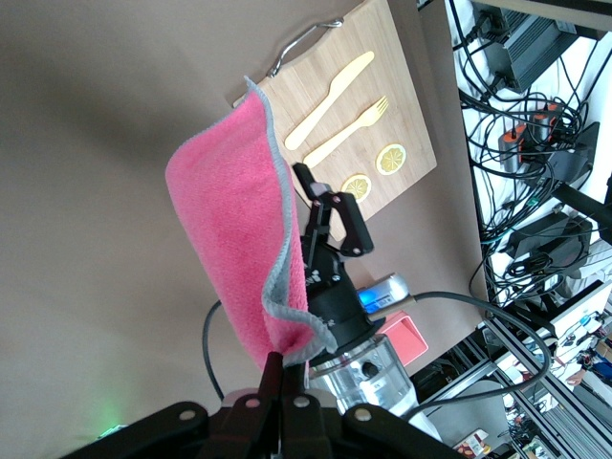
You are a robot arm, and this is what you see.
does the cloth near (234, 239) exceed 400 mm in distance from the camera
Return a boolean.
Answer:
false
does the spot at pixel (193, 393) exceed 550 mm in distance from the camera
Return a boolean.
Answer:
true
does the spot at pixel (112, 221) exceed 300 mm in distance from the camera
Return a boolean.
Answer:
true
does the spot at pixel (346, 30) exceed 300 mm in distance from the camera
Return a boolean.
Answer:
true
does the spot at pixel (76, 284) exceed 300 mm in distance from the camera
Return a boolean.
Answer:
true
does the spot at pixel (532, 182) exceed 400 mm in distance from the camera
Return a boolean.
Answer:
true
